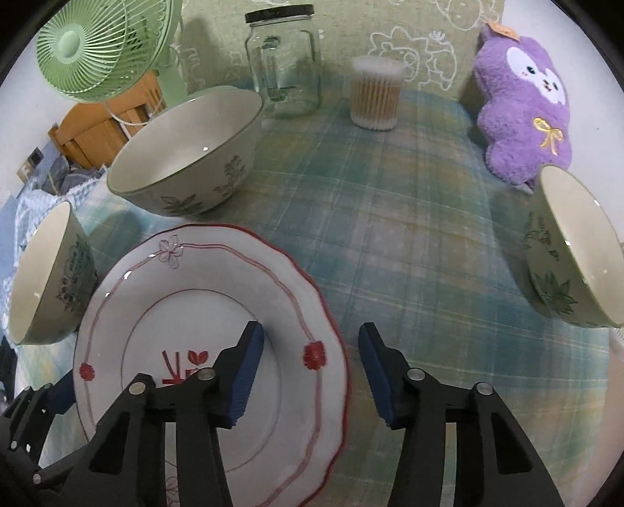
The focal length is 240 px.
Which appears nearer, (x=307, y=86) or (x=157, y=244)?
(x=157, y=244)

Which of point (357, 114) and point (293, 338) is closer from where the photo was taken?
point (293, 338)

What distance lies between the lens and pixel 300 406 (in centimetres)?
9.2

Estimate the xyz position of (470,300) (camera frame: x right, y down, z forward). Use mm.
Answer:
(103, 21, 129)

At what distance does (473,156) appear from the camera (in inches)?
7.66

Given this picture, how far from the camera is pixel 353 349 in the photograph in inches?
4.89

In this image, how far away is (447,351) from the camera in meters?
0.12

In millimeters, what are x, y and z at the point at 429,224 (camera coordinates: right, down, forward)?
(86, -32, 158)

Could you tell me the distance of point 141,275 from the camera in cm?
12.9

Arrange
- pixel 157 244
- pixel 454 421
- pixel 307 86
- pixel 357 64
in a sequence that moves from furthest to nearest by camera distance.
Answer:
1. pixel 307 86
2. pixel 357 64
3. pixel 157 244
4. pixel 454 421

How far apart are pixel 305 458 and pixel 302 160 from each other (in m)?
0.21

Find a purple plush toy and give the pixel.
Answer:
(523, 105)

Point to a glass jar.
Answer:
(285,62)

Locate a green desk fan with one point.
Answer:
[101,47]

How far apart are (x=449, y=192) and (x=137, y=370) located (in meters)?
0.27

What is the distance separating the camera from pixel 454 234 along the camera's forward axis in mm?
152

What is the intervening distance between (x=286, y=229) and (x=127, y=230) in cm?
16.4

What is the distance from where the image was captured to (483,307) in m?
0.12

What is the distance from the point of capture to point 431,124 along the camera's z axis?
223mm

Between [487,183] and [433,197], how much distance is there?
0.250 feet
